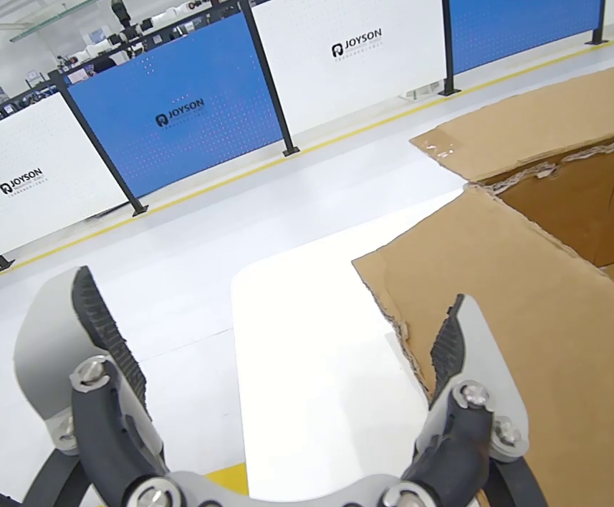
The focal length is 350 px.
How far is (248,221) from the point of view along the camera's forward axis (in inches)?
84.54

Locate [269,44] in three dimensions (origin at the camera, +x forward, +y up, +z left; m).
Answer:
(2.468, 1.473, 0.268)

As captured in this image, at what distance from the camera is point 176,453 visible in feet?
3.57

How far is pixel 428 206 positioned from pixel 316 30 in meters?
2.44

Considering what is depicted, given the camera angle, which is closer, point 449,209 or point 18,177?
point 449,209

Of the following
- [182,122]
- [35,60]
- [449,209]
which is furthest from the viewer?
[35,60]

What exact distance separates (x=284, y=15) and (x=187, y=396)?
8.139ft

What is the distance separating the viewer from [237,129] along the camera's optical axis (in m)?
2.71

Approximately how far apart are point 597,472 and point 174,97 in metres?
2.88

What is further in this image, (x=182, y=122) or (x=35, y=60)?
(x=35, y=60)

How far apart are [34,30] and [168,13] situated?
3.48 m

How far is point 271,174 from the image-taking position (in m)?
2.61

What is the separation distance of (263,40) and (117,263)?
1.84 meters

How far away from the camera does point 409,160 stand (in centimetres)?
222.3

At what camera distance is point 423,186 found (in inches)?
76.68

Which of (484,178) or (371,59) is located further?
(371,59)

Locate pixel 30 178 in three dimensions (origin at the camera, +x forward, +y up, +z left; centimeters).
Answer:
(245.1, 58.8, 212.9)

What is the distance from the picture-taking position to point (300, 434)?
32.2cm

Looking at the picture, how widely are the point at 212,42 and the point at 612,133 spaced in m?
2.65

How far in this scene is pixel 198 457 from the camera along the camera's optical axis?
3.488 ft

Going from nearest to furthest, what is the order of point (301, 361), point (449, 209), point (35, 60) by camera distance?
1. point (449, 209)
2. point (301, 361)
3. point (35, 60)

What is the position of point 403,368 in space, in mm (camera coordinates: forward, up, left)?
(355, -119, -99)

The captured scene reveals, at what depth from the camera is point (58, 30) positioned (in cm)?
580.7
